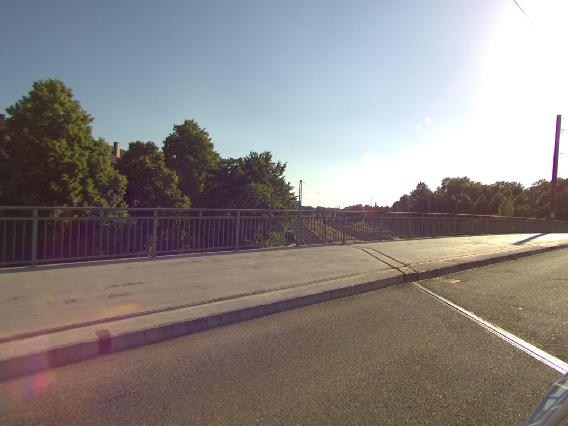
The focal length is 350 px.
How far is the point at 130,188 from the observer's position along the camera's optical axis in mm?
37640

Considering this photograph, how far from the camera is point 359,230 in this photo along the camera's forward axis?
45.5 feet

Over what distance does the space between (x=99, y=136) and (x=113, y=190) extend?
756 centimetres

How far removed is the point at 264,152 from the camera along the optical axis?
38.7 metres

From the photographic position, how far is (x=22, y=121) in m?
25.6

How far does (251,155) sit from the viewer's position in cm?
3903

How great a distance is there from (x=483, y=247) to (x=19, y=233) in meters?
28.2

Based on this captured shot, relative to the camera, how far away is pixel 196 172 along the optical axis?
4622 cm

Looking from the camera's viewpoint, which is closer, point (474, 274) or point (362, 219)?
point (474, 274)

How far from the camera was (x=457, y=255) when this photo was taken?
10.5m

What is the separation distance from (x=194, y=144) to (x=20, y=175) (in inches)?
967

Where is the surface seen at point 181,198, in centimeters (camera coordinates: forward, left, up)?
(3868, 1124, 147)

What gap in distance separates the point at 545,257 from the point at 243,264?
10917mm

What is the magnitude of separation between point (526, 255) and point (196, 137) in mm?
41980

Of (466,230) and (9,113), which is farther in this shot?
(9,113)

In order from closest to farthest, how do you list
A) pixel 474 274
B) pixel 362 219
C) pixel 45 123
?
pixel 474 274 → pixel 362 219 → pixel 45 123

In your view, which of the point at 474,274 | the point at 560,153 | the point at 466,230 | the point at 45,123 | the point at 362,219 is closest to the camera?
the point at 474,274

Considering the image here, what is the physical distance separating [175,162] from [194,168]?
2799 mm

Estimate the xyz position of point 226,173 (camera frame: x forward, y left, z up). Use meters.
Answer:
(33.89, 5.56, 3.64)

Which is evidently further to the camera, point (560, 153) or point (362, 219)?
point (560, 153)

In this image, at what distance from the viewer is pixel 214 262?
807cm

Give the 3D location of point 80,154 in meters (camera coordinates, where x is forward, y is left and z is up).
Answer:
(28.49, 16.53, 4.57)

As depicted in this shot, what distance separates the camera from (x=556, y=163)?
35.0 meters
